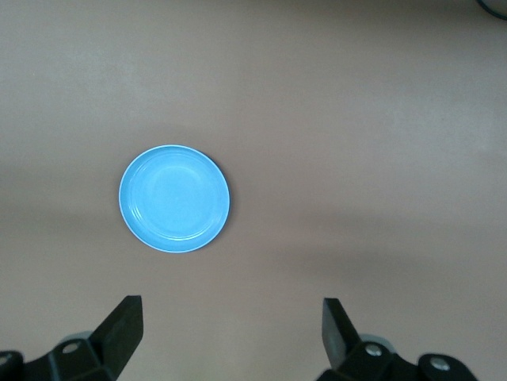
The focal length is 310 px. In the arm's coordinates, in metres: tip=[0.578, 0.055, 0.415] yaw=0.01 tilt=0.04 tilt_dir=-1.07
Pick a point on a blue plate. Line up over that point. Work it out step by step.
Blue plate: pixel (173, 188)
Spot straight below the gripper: (242, 189)
Error right in the picture ~ -0.129 m
Error up in the picture ~ 0.005 m
Picture right, in the arm's axes = (cos(yaw), sin(yaw)) = (cos(0.01), sin(0.01)) = (1.000, 0.010)
Picture up, in the arm's axes = (-sin(yaw), cos(yaw)) = (-0.010, 1.000)
Move = error right * picture right + error up * picture up = -0.129 * (1.000, 0.010) + 0.005 * (-0.010, 1.000) = (-0.129, 0.004) m
Target = tip + move = (0.578, 0.055) + (-0.129, 0.004) = (0.449, 0.059) m
Distance to move = sqrt((-0.129)**2 + 0.004**2) = 0.129 m
Lined up before the move (within 0.02 m)? 0.129 >= 0.02, so no
